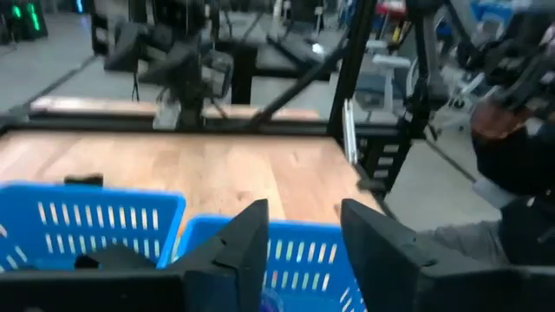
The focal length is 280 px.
i need the depth for pixel (21,121)
a. 15.2 cm b. 29.6 cm c. 57.5 cm
c. 57.5 cm
pixel (522,250) or pixel (408,234) nearer to camera
a. pixel (522,250) b. pixel (408,234)
b. pixel (408,234)
What's the distance to the person seen at (521,164) from the camera position?
a. 56.0 cm b. 7.8 cm c. 15.0 cm d. 29.0 cm
a. 56.0 cm
